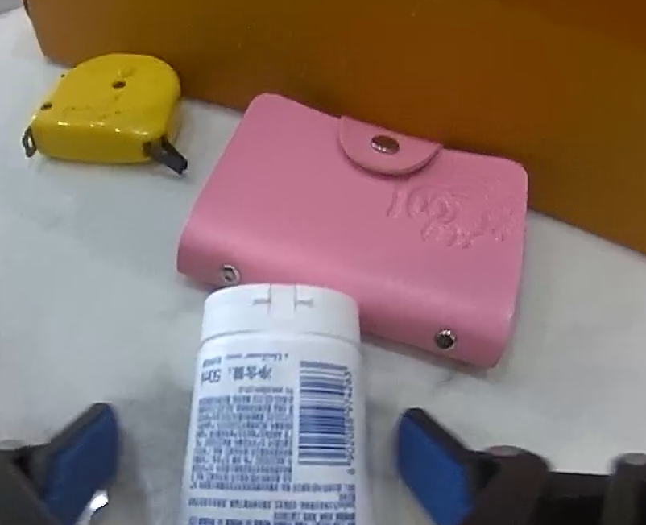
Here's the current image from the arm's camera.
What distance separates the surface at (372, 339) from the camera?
18.4cm
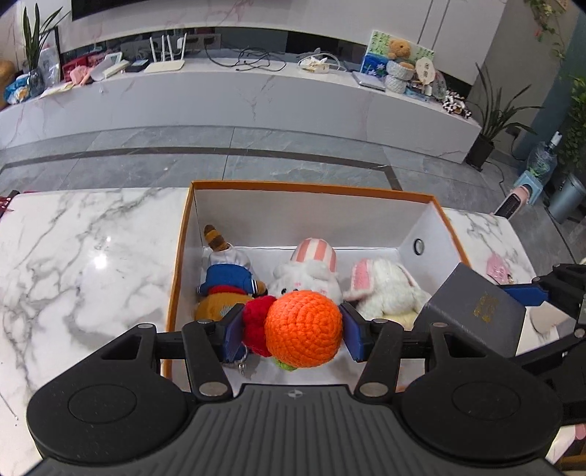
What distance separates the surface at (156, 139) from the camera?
119.7cm
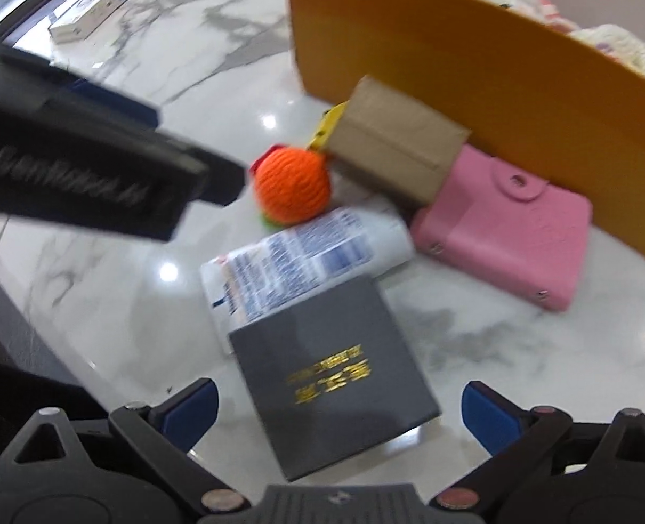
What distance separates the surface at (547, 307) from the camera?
21.9cm
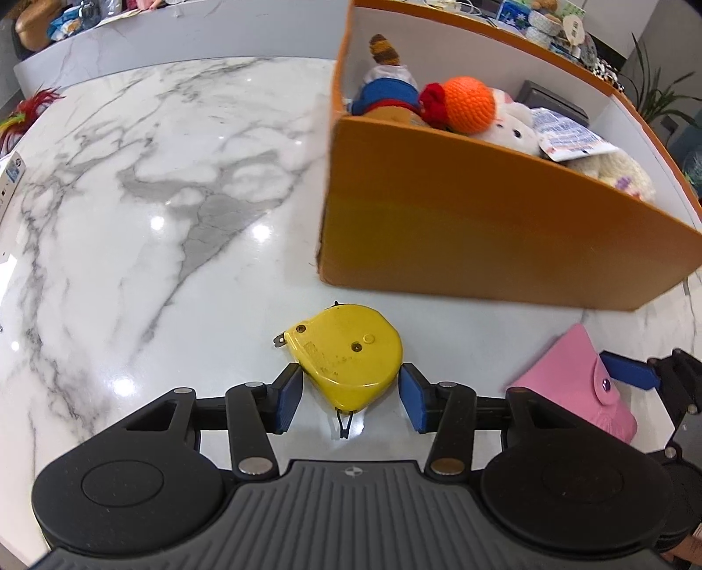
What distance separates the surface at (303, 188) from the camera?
22.2cm
